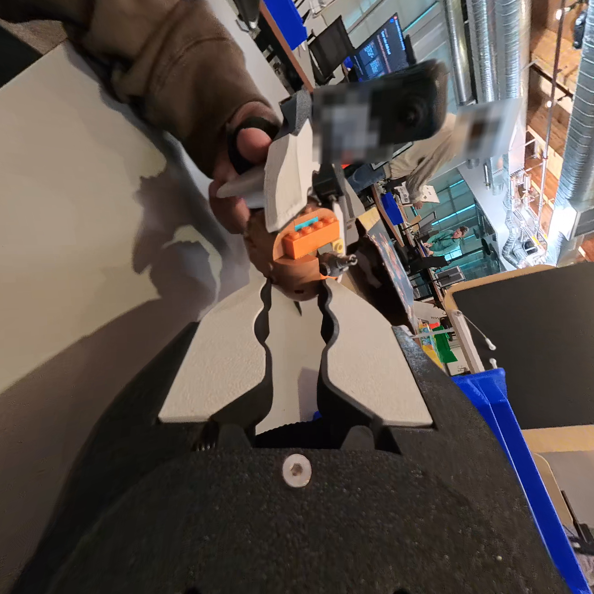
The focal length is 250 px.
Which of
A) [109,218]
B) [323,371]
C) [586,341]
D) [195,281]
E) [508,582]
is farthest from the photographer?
[586,341]

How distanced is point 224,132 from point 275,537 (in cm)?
25.0

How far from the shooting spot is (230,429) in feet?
0.20

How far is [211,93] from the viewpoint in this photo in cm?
20.1

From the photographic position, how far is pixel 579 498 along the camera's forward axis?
370.0 centimetres

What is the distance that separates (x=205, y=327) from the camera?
0.300 feet

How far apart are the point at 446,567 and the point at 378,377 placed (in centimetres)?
4.0

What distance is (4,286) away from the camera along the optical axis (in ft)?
0.39

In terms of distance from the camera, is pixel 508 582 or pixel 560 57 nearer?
pixel 508 582

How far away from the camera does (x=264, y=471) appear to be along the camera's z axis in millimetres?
49

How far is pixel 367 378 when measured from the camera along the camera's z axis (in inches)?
2.92

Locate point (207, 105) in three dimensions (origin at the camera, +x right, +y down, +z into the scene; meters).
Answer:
(-0.074, -0.157, 0.204)

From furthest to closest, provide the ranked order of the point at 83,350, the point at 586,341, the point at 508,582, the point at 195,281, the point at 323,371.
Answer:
the point at 586,341
the point at 195,281
the point at 83,350
the point at 323,371
the point at 508,582

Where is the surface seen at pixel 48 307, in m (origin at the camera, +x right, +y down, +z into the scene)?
(-0.130, 0.005, 0.130)

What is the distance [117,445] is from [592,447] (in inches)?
26.45

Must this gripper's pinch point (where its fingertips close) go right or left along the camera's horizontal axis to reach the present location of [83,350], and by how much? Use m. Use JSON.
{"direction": "left", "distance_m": 0.115}

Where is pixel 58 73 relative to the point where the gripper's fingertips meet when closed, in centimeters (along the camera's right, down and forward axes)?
(-17.0, -15.1, 3.4)

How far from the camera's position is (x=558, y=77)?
11.441 ft

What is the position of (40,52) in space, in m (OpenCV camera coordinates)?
(-0.254, -0.242, 0.246)

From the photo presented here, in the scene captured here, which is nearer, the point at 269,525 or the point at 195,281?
the point at 269,525

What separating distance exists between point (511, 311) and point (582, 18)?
3735 mm

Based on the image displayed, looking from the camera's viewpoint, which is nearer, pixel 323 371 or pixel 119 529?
pixel 119 529

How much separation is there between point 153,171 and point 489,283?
0.66 metres

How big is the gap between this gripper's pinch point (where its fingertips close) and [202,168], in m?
0.17

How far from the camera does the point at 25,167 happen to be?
14.3 cm

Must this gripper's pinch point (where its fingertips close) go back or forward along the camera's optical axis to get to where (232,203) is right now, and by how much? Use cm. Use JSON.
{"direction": "forward", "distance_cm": 5.5}

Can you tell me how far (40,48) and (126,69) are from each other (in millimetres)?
340
